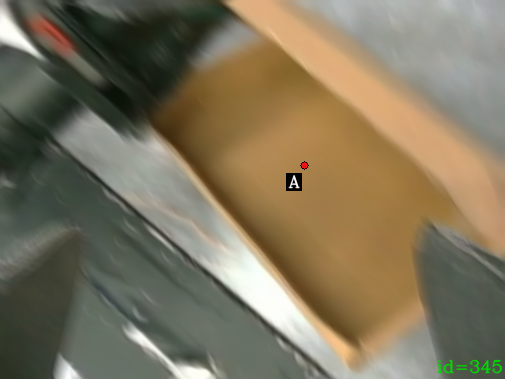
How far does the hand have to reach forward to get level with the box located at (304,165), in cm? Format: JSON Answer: {"answer_cm": 15}
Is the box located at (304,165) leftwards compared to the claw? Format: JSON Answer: {"answer": false}
